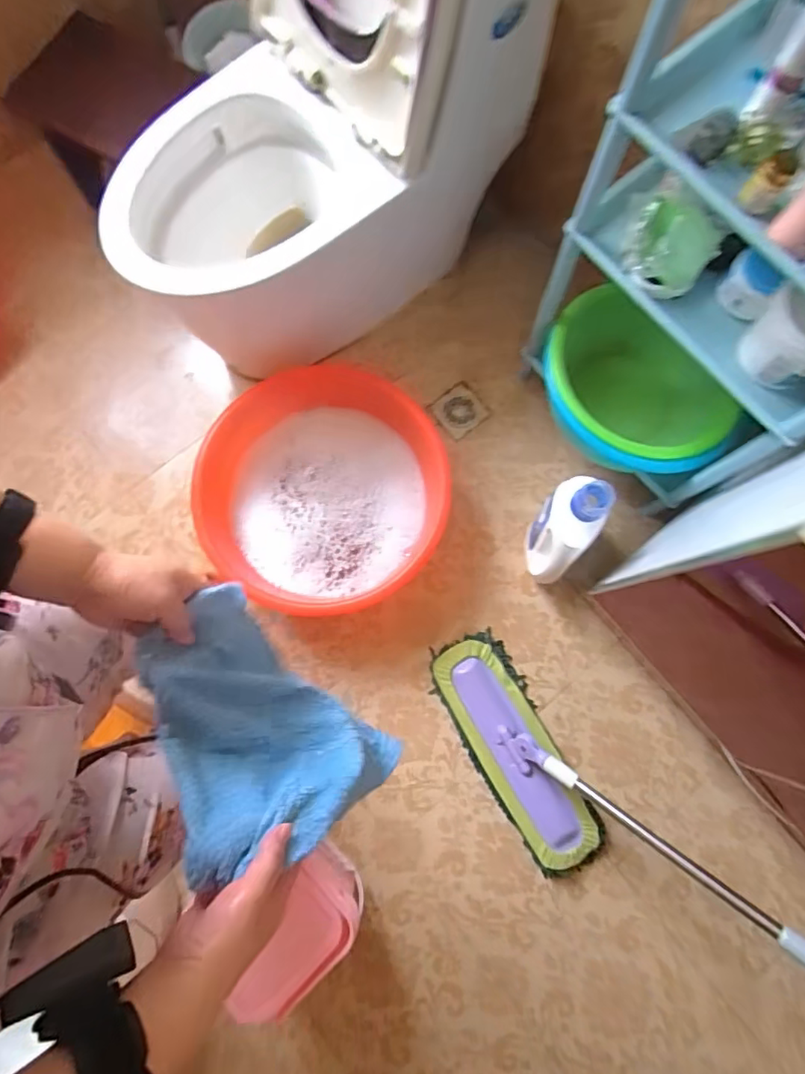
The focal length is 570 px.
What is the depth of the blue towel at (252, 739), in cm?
52.1
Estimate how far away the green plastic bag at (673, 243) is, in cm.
80.2
